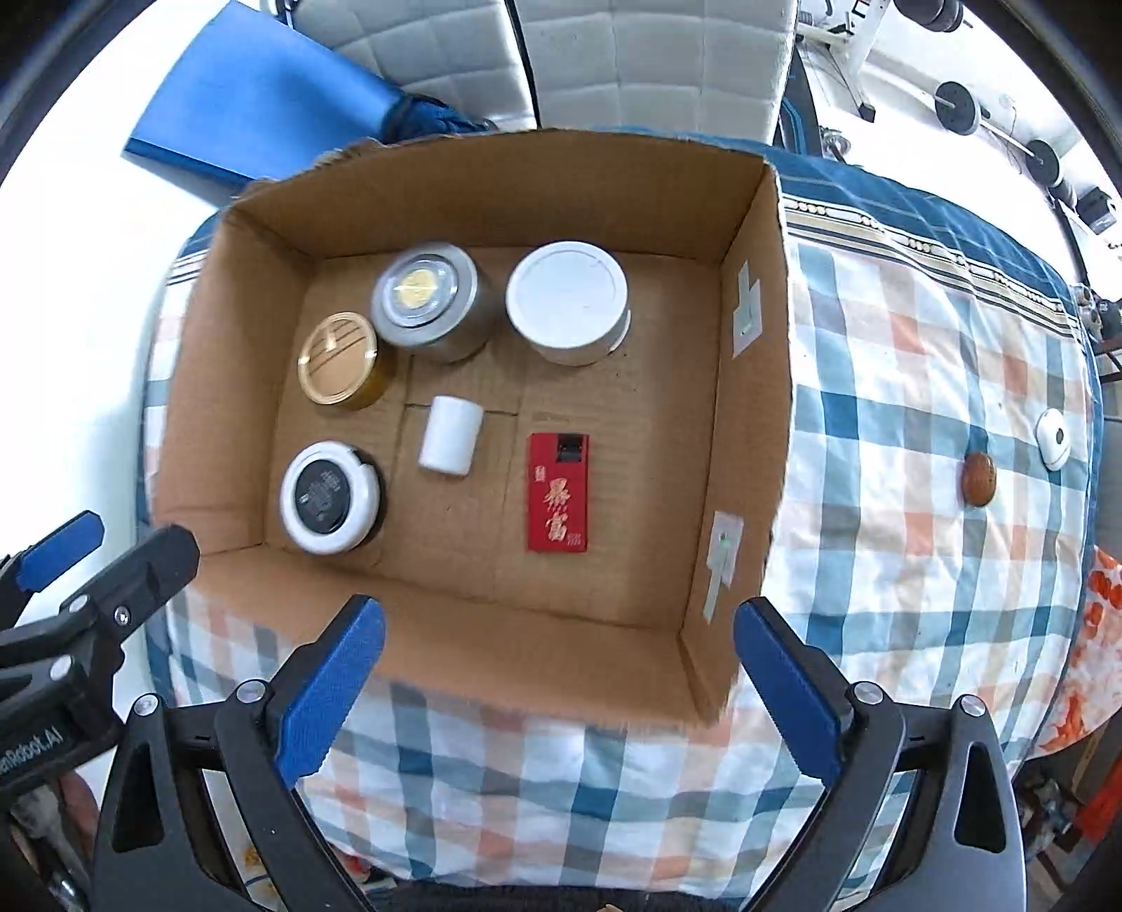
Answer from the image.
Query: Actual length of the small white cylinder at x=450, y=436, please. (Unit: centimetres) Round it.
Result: 4 centimetres
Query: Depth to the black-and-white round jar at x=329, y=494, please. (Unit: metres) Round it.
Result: 0.24 metres
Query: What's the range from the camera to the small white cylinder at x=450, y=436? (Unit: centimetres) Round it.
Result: 24 centimetres
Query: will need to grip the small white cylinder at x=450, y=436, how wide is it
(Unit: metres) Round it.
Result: 0.03 metres
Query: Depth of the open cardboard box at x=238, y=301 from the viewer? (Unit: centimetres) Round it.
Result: 22 centimetres
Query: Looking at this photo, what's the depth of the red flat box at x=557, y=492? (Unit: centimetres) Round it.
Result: 24 centimetres
